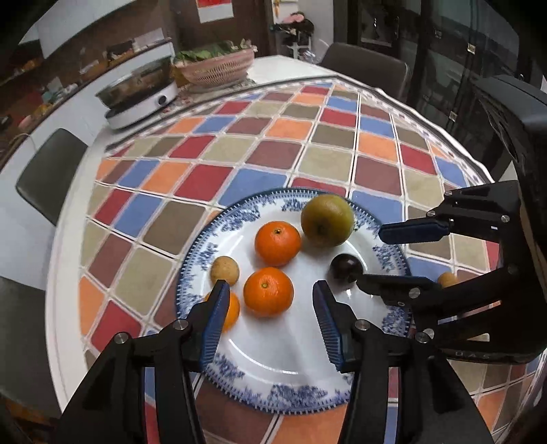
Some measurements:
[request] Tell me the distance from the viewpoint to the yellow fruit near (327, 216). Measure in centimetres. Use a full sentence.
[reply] The depth of the yellow fruit near (327, 216) is 16.9 centimetres.
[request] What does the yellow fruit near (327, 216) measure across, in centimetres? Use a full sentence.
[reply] The yellow fruit near (327, 216) has a width of 4.7 centimetres.
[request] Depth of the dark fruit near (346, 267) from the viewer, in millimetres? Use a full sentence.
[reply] The distance from the camera to the dark fruit near (346, 267) is 164 millimetres.
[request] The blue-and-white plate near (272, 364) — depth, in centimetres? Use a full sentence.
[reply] From where the picture was taken, the blue-and-white plate near (272, 364) is about 14.5 centimetres away.
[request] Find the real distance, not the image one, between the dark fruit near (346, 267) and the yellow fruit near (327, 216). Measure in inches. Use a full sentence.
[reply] The actual distance between the dark fruit near (346, 267) and the yellow fruit near (327, 216) is close to 1.8 inches.
